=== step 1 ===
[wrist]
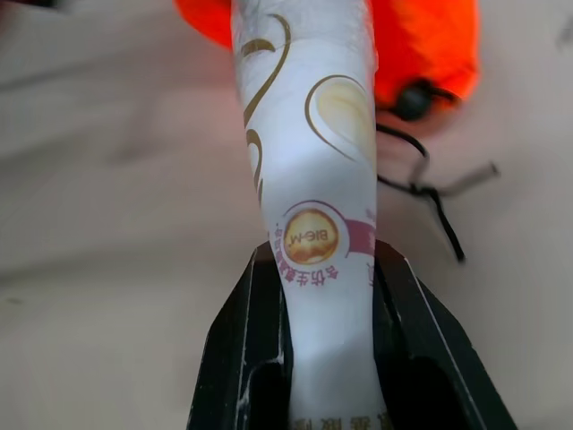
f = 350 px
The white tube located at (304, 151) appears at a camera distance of 69 mm.
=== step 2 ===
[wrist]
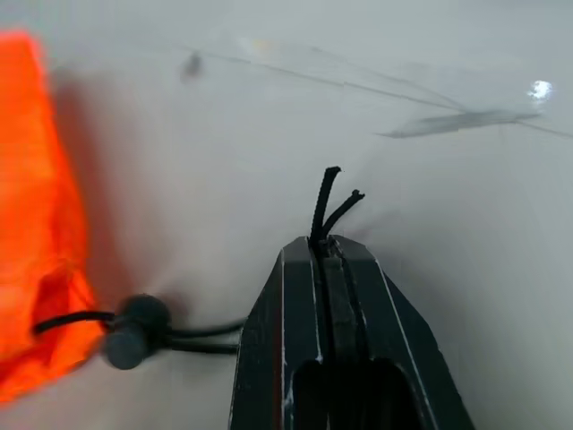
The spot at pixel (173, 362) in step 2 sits 104 mm from the camera.
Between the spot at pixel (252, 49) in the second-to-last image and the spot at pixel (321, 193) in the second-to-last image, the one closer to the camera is the spot at pixel (321, 193) in the second-to-last image.
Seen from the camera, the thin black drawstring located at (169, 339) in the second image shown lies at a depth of 101 mm.
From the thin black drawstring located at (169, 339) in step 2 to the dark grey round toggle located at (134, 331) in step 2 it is 10 mm.
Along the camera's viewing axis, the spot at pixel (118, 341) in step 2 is 95 mm out.
